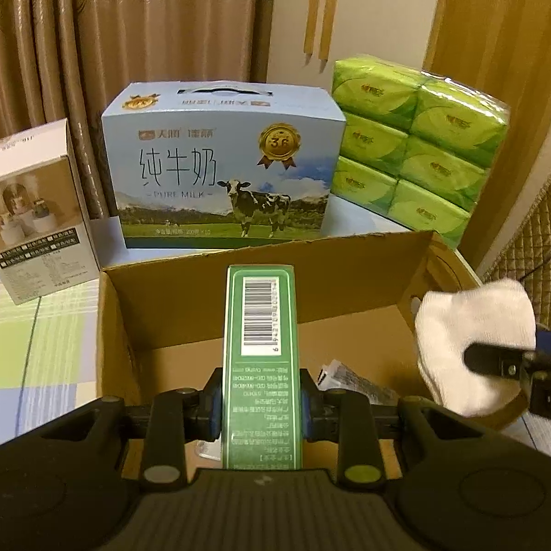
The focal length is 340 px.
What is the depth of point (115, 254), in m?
0.444
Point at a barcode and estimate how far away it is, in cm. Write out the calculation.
Position in the image: (260, 300)
Edge pixels: (242, 316), (279, 316)
Span in the image = 279 − 242 = 37 px
Real span ≈ 1.4 cm
Depth = focal length × real span / span in the image = 340 × 1.4 / 37 = 12.9 cm
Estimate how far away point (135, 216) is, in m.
0.412
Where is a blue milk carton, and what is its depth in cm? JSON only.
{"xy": [211, 163], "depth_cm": 36.7}
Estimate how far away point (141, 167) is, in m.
0.362
